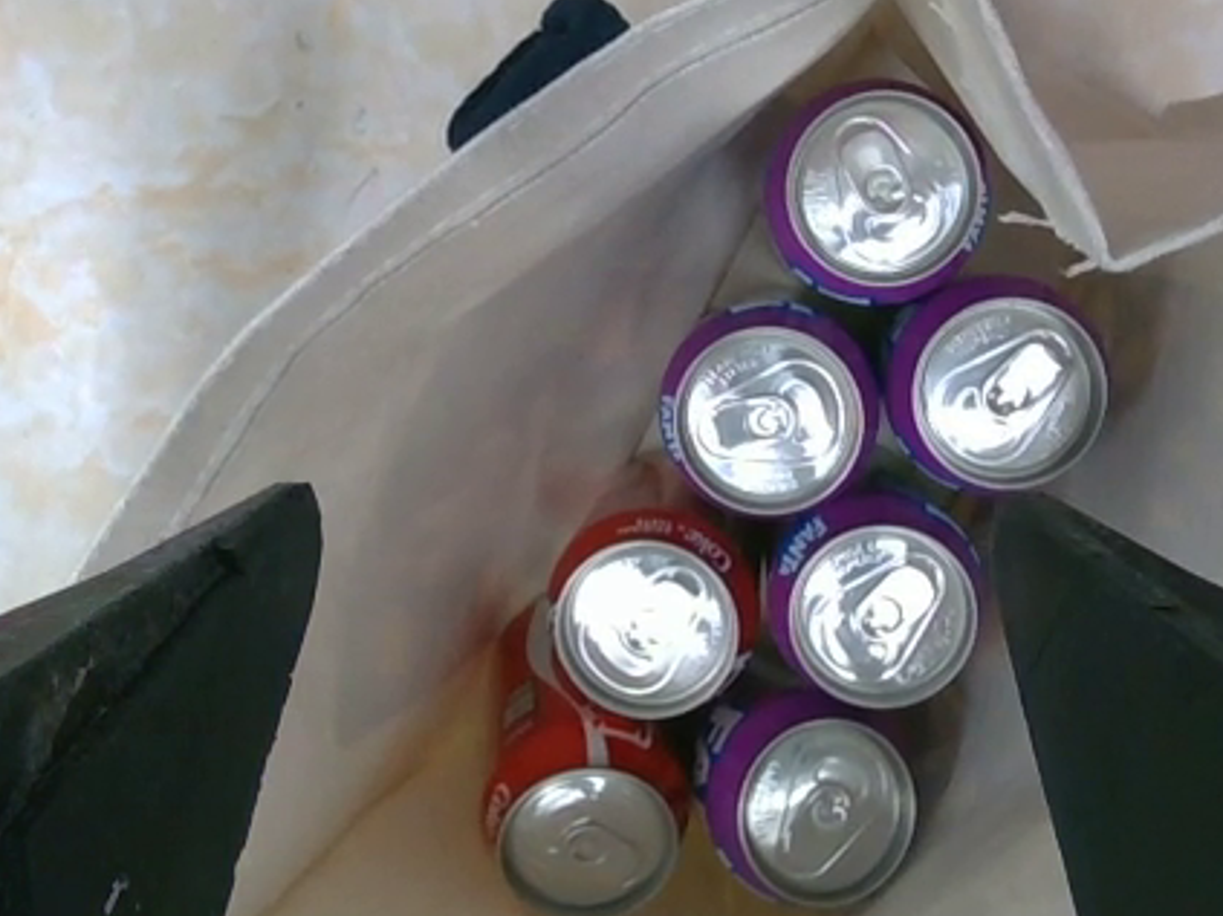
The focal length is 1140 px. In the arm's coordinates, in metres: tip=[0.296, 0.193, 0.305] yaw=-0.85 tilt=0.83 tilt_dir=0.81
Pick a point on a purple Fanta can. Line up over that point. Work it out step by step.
Purple Fanta can: pixel (874, 573)
Where the gripper would land: (719, 395)
Error right in the picture ≈ 0.045 m
Error up in the picture ≈ -0.052 m
Picture right, in the arm's axes = (cos(yaw), sin(yaw)) = (cos(-0.85), sin(-0.85)) = (0.660, -0.751)
Picture up, in the arm's axes = (-sin(yaw), cos(yaw)) = (0.751, 0.660)
Move = error right × picture right + error up × picture up = 0.045 × (0.660, -0.751) + (-0.052) × (0.751, 0.660) = (-0.009, -0.068) m
New position = tip + move = (0.296, 0.193) + (-0.009, -0.068) = (0.287, 0.125) m
Length of the move = √((-0.009)² + (-0.068)²) = 0.069 m
Already lined up (within 0.02 m)? 0.069 ≥ 0.02, so no
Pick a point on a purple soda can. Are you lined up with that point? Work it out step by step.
Purple soda can: pixel (805, 781)
Where the gripper would land: (719, 395)
Error right in the picture ≈ 0.027 m
Error up in the picture ≈ -0.115 m
Picture right, in the arm's axes = (cos(yaw), sin(yaw)) = (cos(-0.85), sin(-0.85)) = (0.660, -0.751)
Picture up, in the arm's axes = (-sin(yaw), cos(yaw)) = (0.751, 0.660)
Move = error right × picture right + error up × picture up = 0.027 × (0.660, -0.751) + (-0.115) × (0.751, 0.660) = (-0.069, -0.096) m
New position = tip + move = (0.296, 0.193) + (-0.069, -0.096) = (0.227, 0.097) m
Length of the move = √((-0.069)² + (-0.096)²) = 0.118 m
Lined up (within 0.02 m)? 0.118 ≥ 0.02, so no
